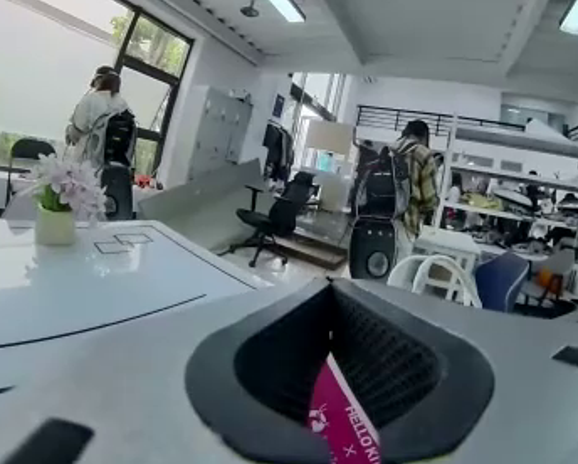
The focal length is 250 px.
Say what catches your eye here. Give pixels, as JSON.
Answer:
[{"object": "thin magenta printed packet", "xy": [350, 448]}]

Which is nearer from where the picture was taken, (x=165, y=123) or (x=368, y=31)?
(x=368, y=31)

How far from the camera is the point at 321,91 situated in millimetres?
4773

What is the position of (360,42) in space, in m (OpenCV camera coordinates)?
(0.885, -2.391, 2.543)

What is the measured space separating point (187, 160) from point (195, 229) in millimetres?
909

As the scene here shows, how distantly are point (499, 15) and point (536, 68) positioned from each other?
1.195m

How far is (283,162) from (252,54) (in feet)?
6.655

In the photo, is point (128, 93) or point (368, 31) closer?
point (368, 31)

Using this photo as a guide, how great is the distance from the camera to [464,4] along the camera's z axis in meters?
1.311

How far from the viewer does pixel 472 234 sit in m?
2.329

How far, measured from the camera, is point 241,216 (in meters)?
2.806

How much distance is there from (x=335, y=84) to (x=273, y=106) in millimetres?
1543

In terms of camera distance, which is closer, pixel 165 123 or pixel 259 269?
pixel 259 269

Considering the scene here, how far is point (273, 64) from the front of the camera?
3641 millimetres

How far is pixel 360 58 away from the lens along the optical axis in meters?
2.712

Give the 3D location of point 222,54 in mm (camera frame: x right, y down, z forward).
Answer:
(-1108, -2595, 3193)

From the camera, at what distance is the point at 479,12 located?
1330mm

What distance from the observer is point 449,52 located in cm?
219.6
